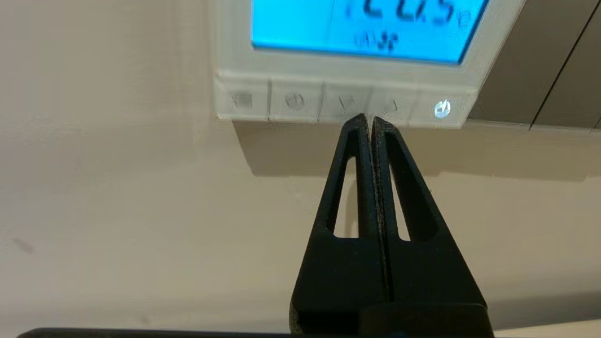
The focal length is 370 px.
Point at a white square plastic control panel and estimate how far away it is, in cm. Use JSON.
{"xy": [229, 16], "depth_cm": 9.9}
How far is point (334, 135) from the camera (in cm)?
15.1
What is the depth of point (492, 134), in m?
0.17
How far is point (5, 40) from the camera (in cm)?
10.8
